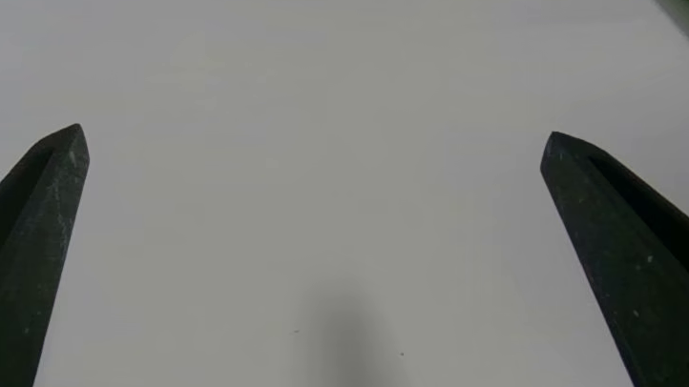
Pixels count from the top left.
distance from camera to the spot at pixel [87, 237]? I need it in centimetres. 22.2 cm.
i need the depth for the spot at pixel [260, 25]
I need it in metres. 0.315 m.
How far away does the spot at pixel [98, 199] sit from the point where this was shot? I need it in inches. 9.2 in.
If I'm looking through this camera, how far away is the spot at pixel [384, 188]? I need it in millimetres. 237 mm.
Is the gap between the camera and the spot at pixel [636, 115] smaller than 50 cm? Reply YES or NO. YES.
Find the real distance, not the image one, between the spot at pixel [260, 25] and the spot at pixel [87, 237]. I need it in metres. 0.150 m.
